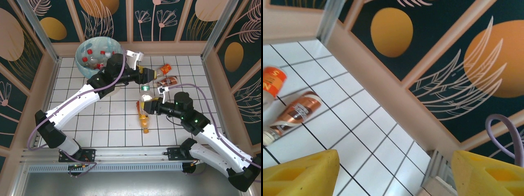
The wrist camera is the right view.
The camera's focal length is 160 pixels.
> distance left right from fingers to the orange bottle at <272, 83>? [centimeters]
left 30.5cm
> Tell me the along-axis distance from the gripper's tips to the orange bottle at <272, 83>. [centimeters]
30.4cm
